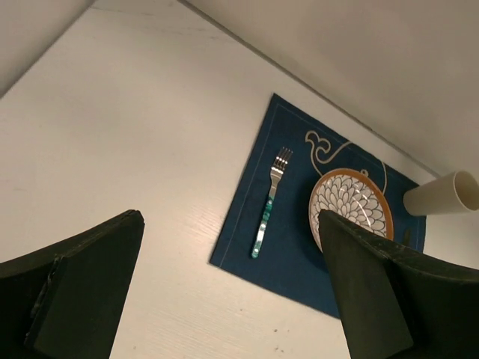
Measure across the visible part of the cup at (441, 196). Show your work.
True span ~ 7.3 cm
Edges: (440, 178), (442, 213)
Apparent span = sqrt((442 - 440)**2 + (213 - 178)**2) = 35 px
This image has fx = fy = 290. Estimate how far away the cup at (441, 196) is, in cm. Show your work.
Depth = focal length * true span / apparent span = 290 * 7.3 / 35 = 60.5 cm
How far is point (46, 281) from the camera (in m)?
0.076
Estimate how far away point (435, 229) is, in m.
0.702
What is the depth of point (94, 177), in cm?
43.5
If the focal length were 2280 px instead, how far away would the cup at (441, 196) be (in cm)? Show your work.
Depth = focal length * true span / apparent span = 2280 * 7.3 / 35 = 475.5 cm
